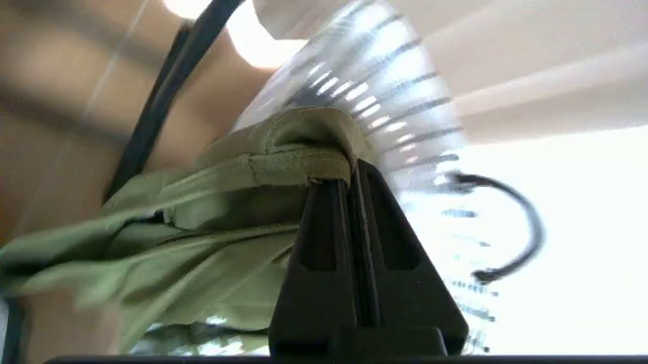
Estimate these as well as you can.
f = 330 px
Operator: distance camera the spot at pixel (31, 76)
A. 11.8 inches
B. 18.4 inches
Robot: B. 18.4 inches
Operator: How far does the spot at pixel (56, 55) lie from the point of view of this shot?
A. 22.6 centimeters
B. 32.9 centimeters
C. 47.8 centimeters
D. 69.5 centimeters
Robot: C. 47.8 centimeters
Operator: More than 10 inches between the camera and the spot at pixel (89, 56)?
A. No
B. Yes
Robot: B. Yes
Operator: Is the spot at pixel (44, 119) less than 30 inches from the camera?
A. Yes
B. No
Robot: A. Yes
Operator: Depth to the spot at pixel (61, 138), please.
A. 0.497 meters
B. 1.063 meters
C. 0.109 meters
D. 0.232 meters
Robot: A. 0.497 meters
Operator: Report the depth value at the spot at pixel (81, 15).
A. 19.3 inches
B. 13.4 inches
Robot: A. 19.3 inches
